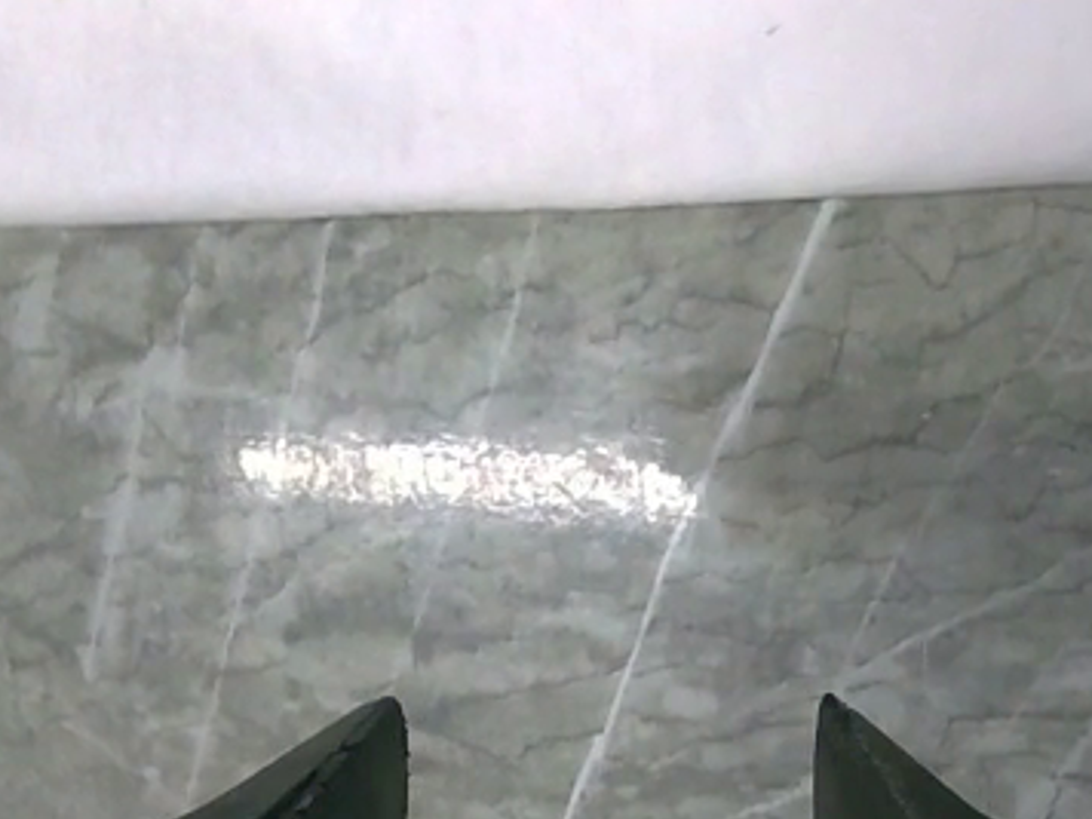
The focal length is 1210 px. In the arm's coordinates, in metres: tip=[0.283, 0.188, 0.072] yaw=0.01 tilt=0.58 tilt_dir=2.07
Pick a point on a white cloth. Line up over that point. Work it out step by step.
White cloth: pixel (762, 26)
Going straight down, the gripper lands at: (725, 570)
Offset right in the picture: about 0.005 m
Offset up in the picture: about 0.084 m
Picture right, in the arm's axes = (cos(yaw), sin(yaw)) = (cos(0.01), sin(0.01)) = (1.000, 0.010)
Picture up, in the arm's axes = (-sin(yaw), cos(yaw)) = (-0.010, 1.000)
Move = offset right * picture right + offset up * picture up = 0.005 * (1.000, 0.010) + 0.084 * (-0.010, 1.000) = (0.004, 0.084) m
Goal = tip + move = (0.283, 0.188) + (0.004, 0.084) = (0.287, 0.272) m
Distance to move = sqrt(0.004^2 + 0.084^2) = 0.084 m
Lined up to begin with (within 0.02 m)? 0.084 >= 0.02, so no
